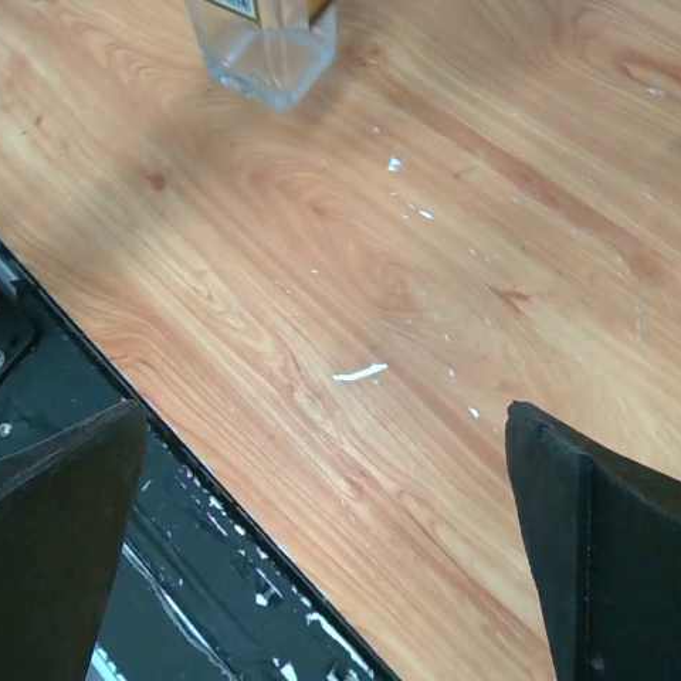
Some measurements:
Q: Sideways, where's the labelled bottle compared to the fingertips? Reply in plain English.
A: For the fingers to line up with the labelled bottle, the hand should shift 39 mm to the left.
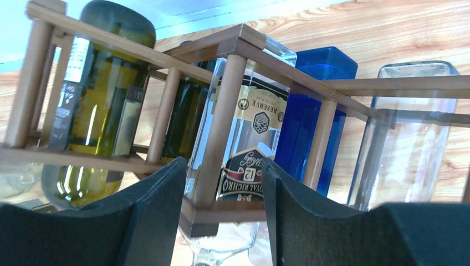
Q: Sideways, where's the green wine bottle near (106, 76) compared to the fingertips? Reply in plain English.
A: For the fingers to line up with the green wine bottle near (106, 76), the hand should shift 110 mm to the left.
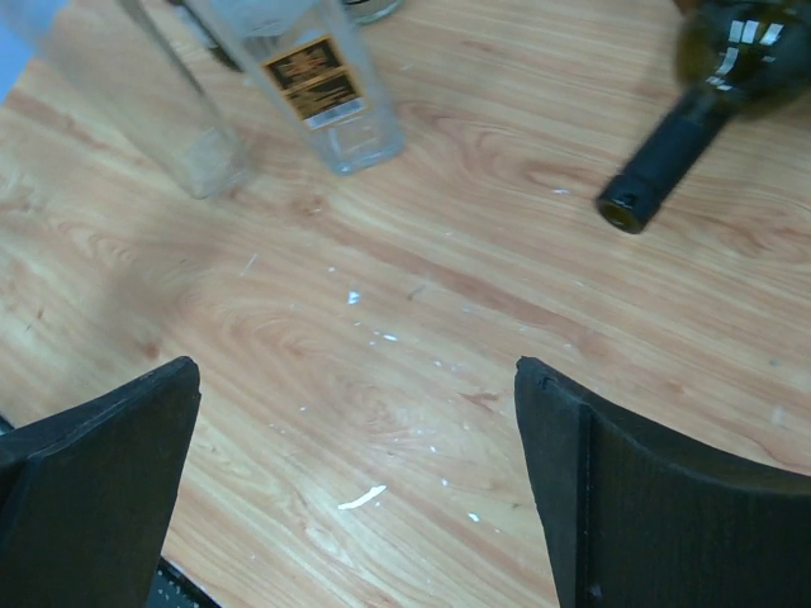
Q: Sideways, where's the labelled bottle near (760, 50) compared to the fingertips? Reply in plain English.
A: For the fingers to line up with the labelled bottle near (760, 50), the hand should shift 185 mm to the right.
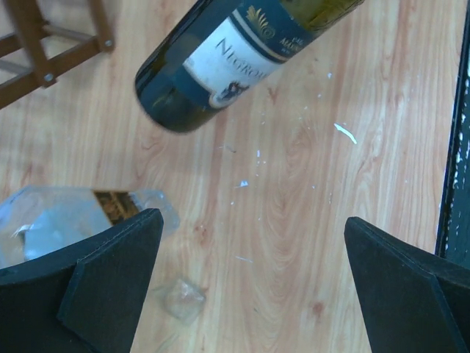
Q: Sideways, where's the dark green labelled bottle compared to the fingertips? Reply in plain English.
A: For the fingers to line up with the dark green labelled bottle, the hand should shift 15 mm to the left.
